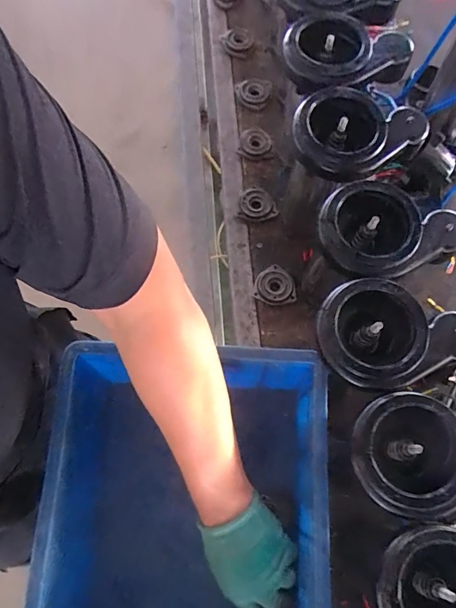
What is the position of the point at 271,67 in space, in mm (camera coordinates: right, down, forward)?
(83, -432, 815)

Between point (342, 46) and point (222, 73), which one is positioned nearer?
point (342, 46)

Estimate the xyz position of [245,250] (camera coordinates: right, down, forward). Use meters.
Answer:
(0.029, -0.081, 0.669)

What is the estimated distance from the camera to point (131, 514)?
1.678ft

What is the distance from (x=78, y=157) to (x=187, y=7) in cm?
77.1

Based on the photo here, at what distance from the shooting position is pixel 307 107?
1.748ft

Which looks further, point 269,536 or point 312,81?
point 312,81

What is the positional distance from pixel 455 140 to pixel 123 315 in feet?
2.17

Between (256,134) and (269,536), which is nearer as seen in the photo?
(269,536)

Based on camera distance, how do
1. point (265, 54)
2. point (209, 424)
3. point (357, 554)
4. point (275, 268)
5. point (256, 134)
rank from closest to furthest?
point (209, 424) → point (357, 554) → point (275, 268) → point (256, 134) → point (265, 54)

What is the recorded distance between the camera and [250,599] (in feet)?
1.26

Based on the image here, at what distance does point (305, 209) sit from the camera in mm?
660

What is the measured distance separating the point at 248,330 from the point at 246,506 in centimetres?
27.4

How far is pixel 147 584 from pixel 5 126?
0.52m

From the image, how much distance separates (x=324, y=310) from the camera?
1.394 ft

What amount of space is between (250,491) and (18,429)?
274 millimetres

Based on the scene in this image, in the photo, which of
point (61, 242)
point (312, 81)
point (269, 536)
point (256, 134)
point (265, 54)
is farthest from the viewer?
point (265, 54)

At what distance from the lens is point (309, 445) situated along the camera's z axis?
416 mm

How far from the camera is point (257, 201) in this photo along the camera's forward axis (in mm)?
683

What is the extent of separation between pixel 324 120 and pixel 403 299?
0.874 ft

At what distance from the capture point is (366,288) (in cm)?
43.2

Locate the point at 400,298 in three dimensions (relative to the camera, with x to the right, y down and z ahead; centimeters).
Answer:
(18.8, -0.3, 43.4)

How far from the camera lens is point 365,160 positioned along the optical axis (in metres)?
0.51
